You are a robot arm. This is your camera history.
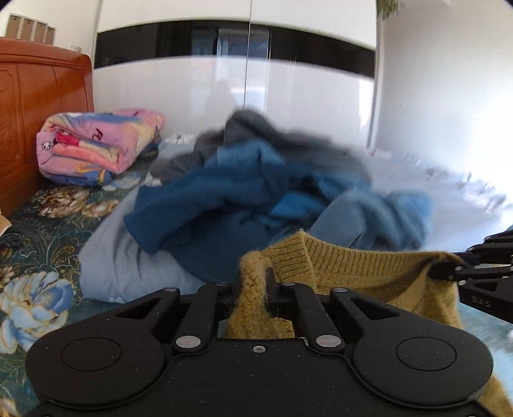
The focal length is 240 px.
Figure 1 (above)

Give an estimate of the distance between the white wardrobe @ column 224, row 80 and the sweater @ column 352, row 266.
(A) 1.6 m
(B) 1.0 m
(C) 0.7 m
A
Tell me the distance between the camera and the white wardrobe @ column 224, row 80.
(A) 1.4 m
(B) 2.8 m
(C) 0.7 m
A
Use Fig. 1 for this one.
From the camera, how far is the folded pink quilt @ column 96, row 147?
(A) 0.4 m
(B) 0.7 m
B
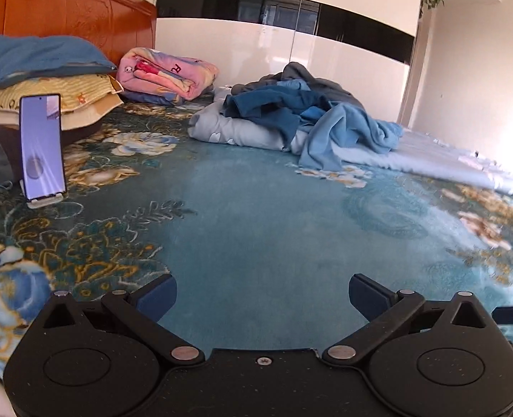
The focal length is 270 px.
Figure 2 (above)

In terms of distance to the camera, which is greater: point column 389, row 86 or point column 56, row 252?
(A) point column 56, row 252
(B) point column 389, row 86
B
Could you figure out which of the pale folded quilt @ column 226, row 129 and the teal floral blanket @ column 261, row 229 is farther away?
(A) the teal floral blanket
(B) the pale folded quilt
B
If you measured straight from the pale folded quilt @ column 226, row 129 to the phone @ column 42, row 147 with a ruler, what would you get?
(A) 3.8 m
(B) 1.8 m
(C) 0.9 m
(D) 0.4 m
D
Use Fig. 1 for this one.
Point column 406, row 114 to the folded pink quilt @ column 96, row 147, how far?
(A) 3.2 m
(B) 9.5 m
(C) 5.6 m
A
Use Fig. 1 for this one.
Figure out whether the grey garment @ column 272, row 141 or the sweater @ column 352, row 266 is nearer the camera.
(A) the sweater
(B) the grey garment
A
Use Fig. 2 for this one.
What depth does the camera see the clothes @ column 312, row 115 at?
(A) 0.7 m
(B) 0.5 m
A
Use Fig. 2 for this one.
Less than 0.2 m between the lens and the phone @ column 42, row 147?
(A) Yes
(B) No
B
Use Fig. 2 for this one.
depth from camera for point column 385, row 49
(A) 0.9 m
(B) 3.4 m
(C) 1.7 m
C
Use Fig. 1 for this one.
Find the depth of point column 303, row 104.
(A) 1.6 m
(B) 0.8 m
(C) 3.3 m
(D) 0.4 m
A
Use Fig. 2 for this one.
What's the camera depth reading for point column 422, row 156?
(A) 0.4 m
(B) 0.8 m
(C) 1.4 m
B
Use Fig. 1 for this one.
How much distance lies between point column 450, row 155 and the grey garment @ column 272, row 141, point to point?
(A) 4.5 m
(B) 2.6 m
B
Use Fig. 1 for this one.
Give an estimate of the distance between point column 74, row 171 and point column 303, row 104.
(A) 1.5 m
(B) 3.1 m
A
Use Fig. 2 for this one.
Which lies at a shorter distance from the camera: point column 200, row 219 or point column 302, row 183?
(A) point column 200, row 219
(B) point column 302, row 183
A
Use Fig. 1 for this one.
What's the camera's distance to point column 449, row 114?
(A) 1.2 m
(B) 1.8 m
B
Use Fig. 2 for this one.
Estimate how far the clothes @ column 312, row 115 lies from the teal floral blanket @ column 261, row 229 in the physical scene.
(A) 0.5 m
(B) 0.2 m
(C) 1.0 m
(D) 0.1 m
A
